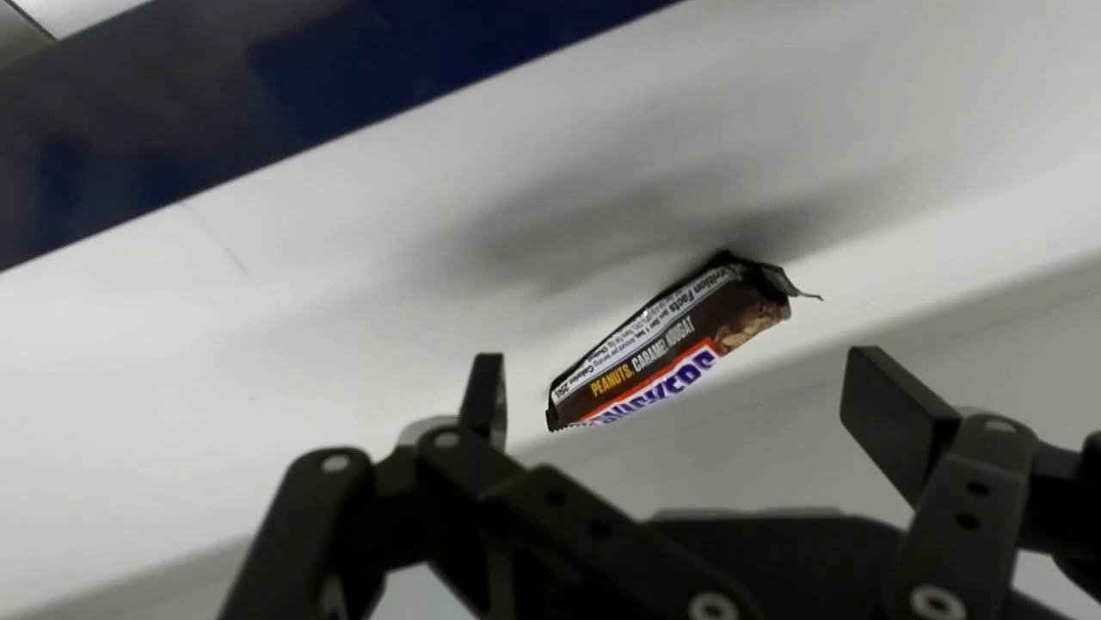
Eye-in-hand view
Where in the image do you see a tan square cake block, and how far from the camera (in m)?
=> can't see any tan square cake block
Point to a candy bar, then give the depth in m.
=> (671, 353), 0.231 m
